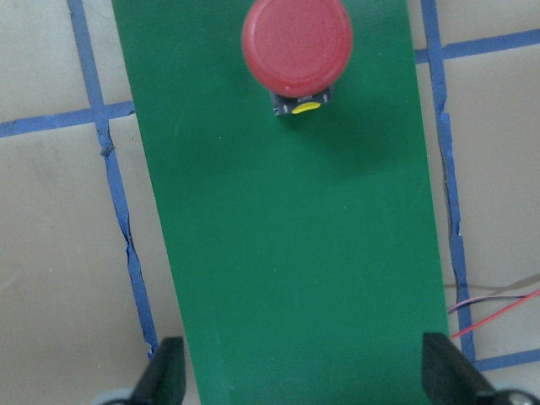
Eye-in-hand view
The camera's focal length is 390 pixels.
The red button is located 12.1 centimeters from the end effector's fingertips.
